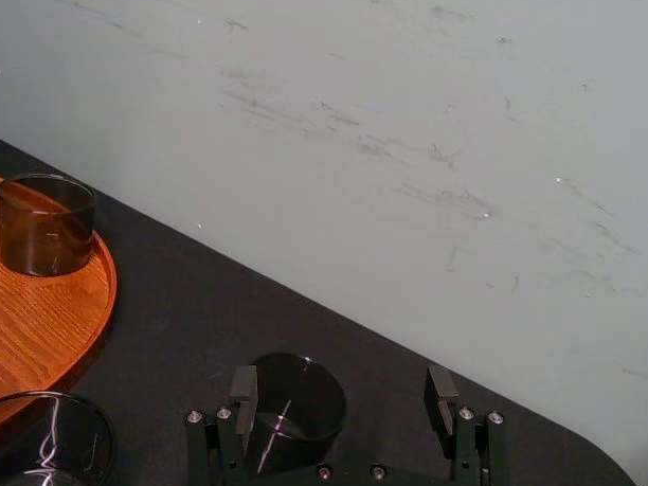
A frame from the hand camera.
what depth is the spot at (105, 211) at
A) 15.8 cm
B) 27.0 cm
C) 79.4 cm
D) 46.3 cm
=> D)
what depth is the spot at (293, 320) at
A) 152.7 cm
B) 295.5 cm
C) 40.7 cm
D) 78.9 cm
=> C)
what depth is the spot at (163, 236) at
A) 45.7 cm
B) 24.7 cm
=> A)
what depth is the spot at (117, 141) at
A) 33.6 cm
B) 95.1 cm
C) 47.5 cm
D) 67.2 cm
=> C)
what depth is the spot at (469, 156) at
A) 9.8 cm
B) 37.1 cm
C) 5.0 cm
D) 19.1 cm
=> B)
